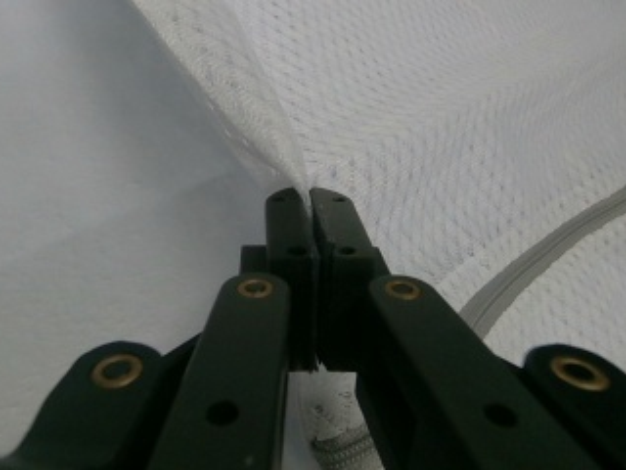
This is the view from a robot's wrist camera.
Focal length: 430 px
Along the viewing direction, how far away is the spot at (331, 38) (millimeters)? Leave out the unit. 187
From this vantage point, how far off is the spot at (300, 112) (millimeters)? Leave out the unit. 166
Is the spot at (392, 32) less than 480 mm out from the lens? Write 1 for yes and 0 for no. 1
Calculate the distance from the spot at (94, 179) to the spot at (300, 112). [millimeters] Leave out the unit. 81
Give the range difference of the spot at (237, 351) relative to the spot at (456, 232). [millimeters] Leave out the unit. -119
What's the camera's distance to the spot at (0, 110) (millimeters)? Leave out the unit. 113
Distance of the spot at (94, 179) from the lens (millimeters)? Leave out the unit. 121
